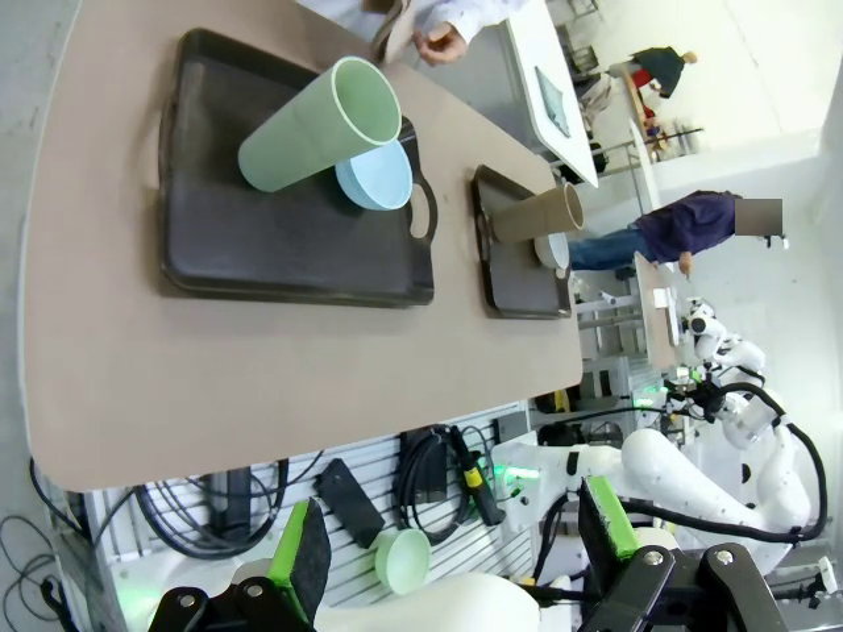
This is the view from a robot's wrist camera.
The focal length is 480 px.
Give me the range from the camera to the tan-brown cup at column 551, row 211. 80.7 centimeters or so.
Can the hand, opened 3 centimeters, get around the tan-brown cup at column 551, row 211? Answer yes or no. No.
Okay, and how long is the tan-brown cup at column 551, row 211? 17.1 centimeters end to end.
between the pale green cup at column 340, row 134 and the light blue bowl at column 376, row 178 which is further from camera My answer is the light blue bowl.
